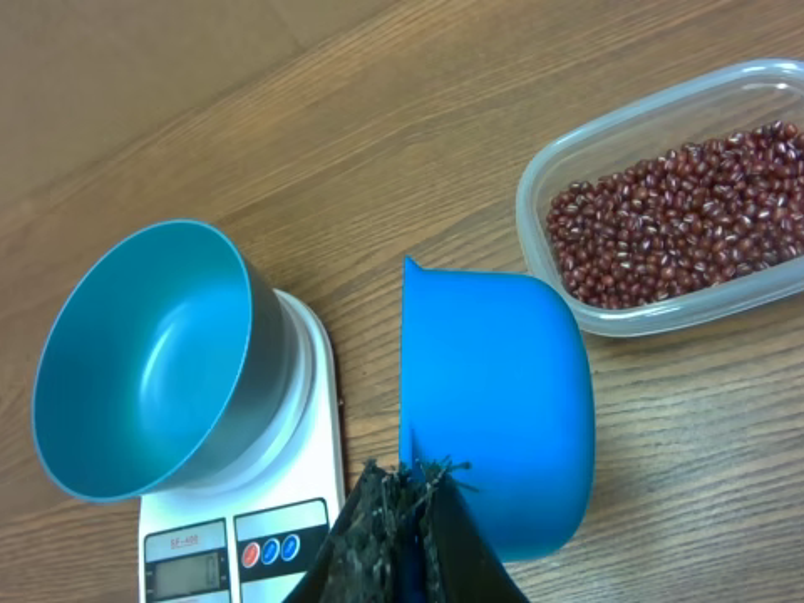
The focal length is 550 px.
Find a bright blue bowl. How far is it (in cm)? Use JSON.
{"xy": [163, 365], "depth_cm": 38.4}
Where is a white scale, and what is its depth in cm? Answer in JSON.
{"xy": [233, 530], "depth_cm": 33.7}
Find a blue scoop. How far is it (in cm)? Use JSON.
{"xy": [494, 362], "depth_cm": 9.8}
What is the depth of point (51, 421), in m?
0.329
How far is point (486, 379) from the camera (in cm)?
9.7
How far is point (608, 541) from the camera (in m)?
0.274
